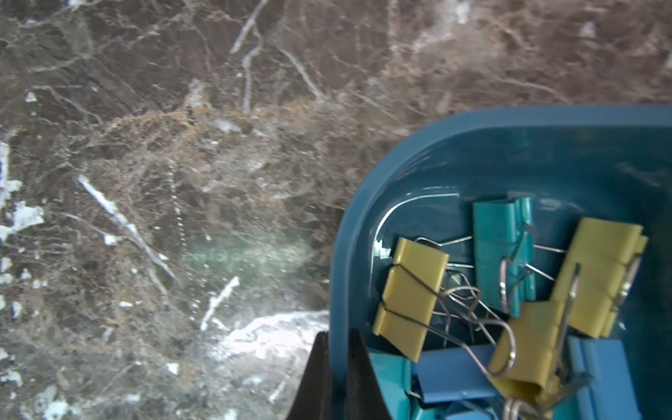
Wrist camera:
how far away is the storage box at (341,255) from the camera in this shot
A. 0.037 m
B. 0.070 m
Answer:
B.
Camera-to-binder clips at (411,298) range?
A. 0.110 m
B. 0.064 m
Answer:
A.
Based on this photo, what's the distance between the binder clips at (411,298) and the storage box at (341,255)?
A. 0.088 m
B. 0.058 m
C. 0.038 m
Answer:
B.
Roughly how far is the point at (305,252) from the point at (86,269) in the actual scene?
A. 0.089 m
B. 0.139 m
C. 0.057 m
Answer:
B.
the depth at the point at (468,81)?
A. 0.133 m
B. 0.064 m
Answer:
A.
